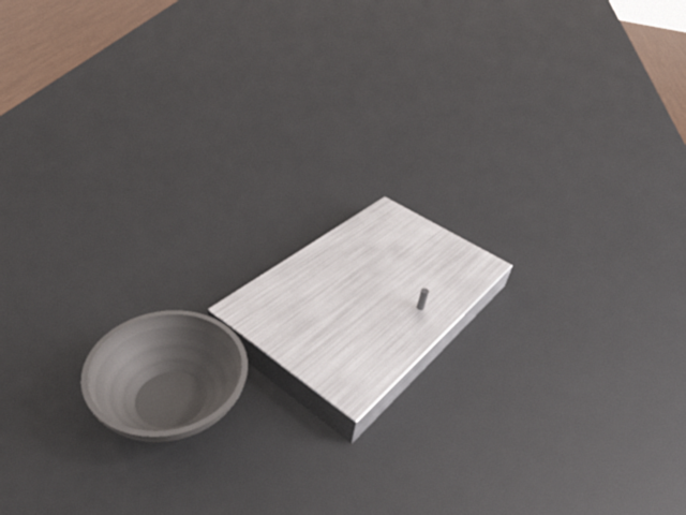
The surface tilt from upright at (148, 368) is 49°.
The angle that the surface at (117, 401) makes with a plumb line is 46°.
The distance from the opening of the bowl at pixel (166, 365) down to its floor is 2.6 cm.
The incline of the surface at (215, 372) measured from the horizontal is 44°.
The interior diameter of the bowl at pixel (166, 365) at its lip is 7.6 cm.
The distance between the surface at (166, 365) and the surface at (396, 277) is 15.5 cm.
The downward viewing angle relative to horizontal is 39°.
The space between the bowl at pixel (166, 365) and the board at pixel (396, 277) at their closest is 1.0 cm.
